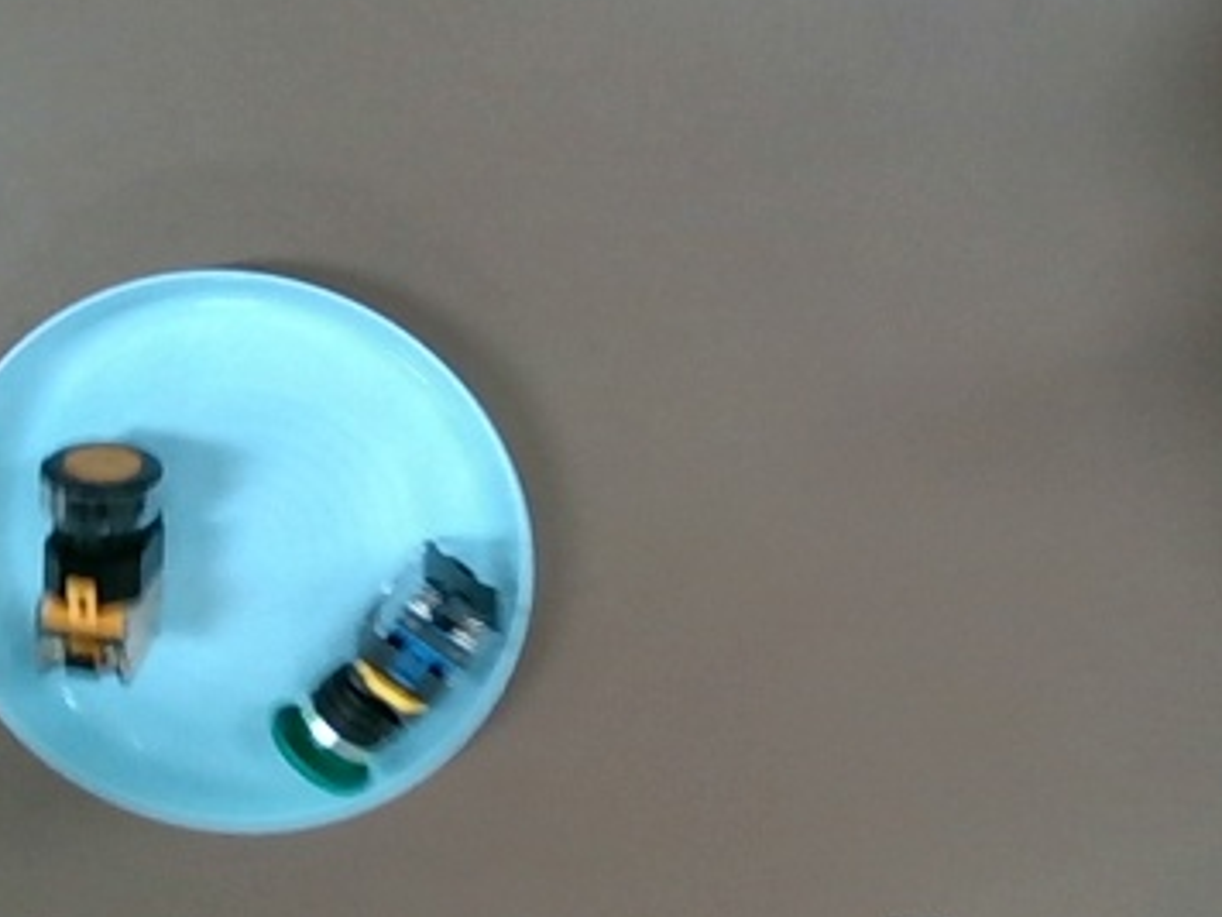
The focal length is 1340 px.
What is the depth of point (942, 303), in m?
0.423
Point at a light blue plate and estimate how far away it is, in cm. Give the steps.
Location: (317, 441)
Endpoints: (22, 341), (442, 761)
Span in pixels = √((442 − 22)² + (761 − 341)²) = 594 px
Real span ≈ 18.5 cm
Distance from the camera = focal length × real span ÷ span in pixels = 1340 × 18.5 ÷ 594 = 41.7 cm
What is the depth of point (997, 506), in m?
0.442
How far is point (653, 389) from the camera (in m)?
0.426
